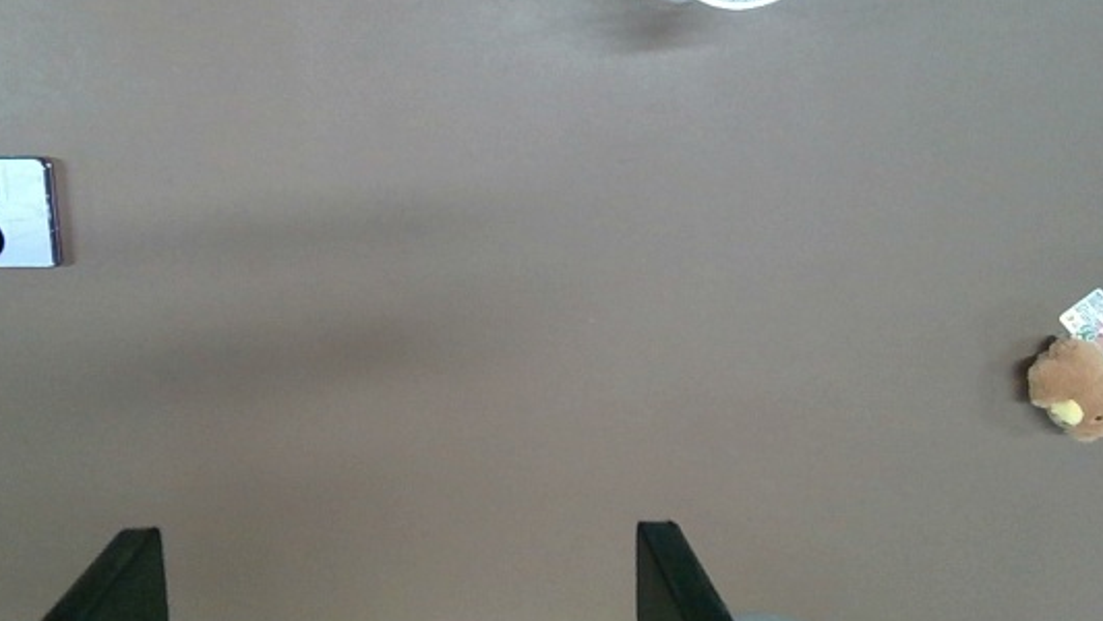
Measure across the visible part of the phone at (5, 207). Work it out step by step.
Physical size ≈ 8.4 cm
Opposite edges: (4, 159), (7, 266)
Apparent size = √((7 - 4)² + (266 - 159)²) = 107 px
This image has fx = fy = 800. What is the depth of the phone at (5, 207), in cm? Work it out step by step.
Distance = focal length × physical size / apparent size = 800 × 8.4 / 107 = 62.8 cm
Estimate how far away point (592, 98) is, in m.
0.596
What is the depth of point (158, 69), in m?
0.604
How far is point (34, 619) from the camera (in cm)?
70.1
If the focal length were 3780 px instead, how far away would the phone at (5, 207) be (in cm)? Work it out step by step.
Distance = focal length × physical size / apparent size = 3780 × 8.4 / 107 = 296.7 cm
